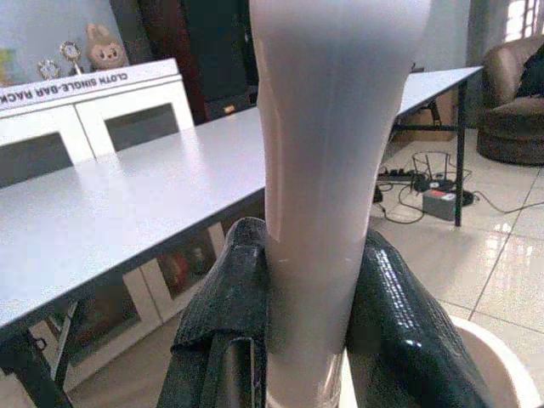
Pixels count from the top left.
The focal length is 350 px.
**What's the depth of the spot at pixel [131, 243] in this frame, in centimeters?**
Roughly 39.5 centimeters.

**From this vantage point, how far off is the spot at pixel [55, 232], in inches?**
About 18.6 inches from the camera.

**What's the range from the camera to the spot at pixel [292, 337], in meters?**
About 0.075 meters from the camera.

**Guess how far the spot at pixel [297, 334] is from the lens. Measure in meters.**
It's about 0.075 meters away.

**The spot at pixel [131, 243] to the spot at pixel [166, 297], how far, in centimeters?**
About 82.8 centimeters apart.

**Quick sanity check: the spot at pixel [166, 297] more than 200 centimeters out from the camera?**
No

